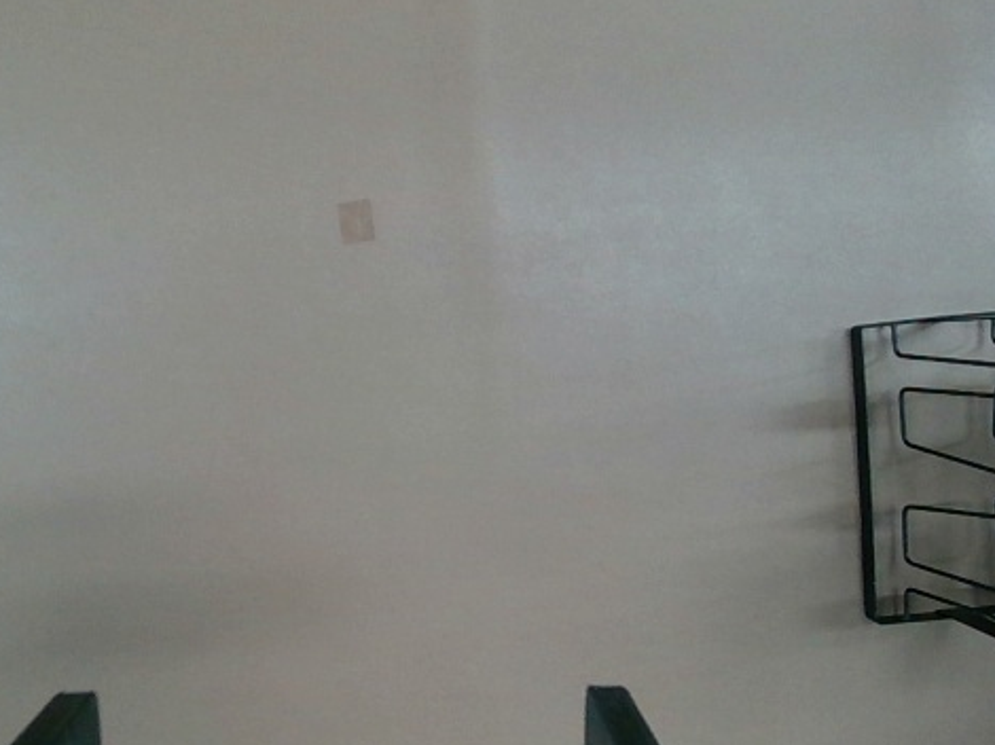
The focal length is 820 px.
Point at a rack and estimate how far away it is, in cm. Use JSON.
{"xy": [964, 453], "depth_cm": 61.4}
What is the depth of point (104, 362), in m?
0.593
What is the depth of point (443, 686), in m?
0.615
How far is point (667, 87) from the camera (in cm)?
59.3
